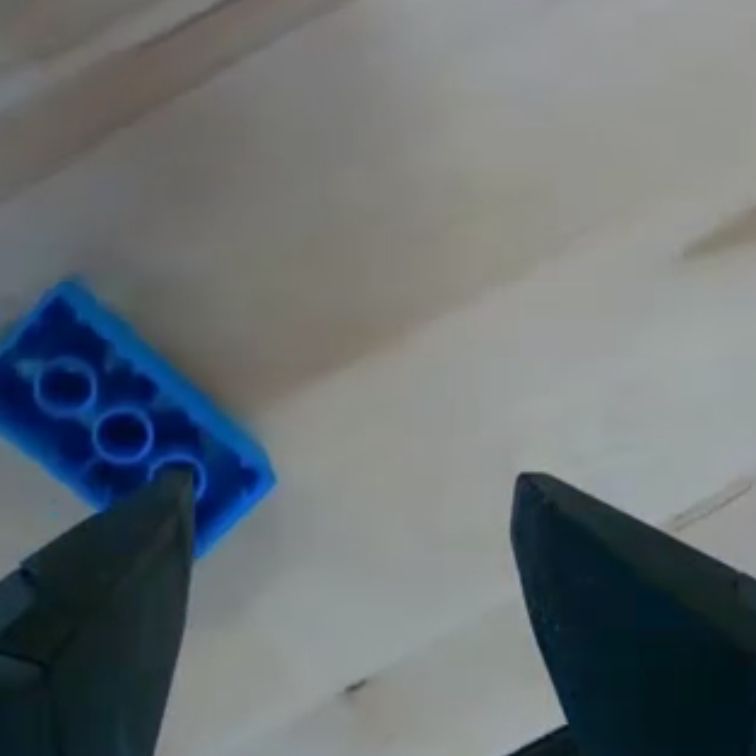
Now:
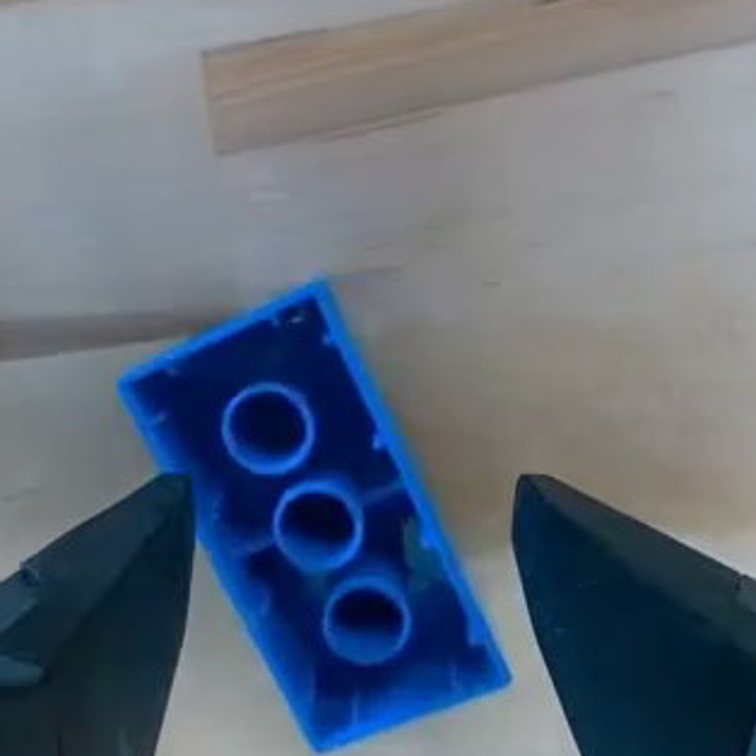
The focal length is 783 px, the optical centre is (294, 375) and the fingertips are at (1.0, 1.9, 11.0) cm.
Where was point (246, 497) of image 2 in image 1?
[71, 437]
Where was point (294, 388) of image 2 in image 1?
[72, 356]
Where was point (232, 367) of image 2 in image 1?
[25, 357]
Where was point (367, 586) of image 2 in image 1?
[169, 459]
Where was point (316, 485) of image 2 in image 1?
[111, 411]
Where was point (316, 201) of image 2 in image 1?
[49, 223]
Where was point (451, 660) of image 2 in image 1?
[241, 484]
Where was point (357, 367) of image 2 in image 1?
[109, 326]
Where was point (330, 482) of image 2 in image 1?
[119, 406]
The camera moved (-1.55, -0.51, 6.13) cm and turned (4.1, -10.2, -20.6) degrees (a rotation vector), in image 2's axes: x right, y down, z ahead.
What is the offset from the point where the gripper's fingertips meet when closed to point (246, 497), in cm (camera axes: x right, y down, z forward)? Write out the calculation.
In image 1: (71, 437)
Lens distortion: small
Without the rotation = (71, 437) rotated by (-4.1, 10.2, 20.6) degrees = (195, 434)
Shift in y = 434 - 497 = -63 px
Pixels from centre = 434 - 375 = 59 px
Depth = (focal length * move down - pixels from centre * move ahead) / shift = (783 * (-0.51) - 59 * 6.13) / (-63) = (-399.33 - 361.67) / (-63) = -761 / (-63) = 12.1 cm
Right of the camera = (x - centre x) * depth / focal length = (246 - 294) * 12.1 / 783 = -0.7 cm
Down from the camera = (y - centre y) * depth / focal length = (497 - 375) * 12.1 / 783 = 1.9 cm
From the fingertips = (right, down, depth) - fingertips = (-0.7, 1.9, 12.1) - (1.0, 1.9, 11.0) = (-1.7, 0.0, 1.1) cm
Between the fingers? maybe
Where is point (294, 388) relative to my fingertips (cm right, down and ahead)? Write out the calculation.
In image 1: (72, 356)
Lens distortion: small
Without the rotation = (72, 356) rotated by (-4.1, 10.2, 20.6) degrees = (224, 361)
Shift in x = 224 - 294 = -70 px
Pixels from centre = 224 - 294 = -70 px
Depth = (focal length * move right - pixels from centre * move ahead) / shift = (783 * (-1.55) - (-70) * 6.13) / (-70) = (-1213.65 - (-429.1)) / (-70) = -784.55 / (-70) = 11.2 cm
Right of the camera = (x - centre x) * depth / focal length = (294 - 294) * 11.2 / 783 = 0.0 cm
Down from the camera = (y - centre y) * depth / focal length = (388 - 375) * 11.2 / 783 = 0.2 cm
From the fingertips = (right, down, depth) - fingertips = (0.0, 0.2, 11.2) - (1.0, 1.9, 11.0) = (-1.0, -1.7, 0.2) cm
Between the fingers? maybe
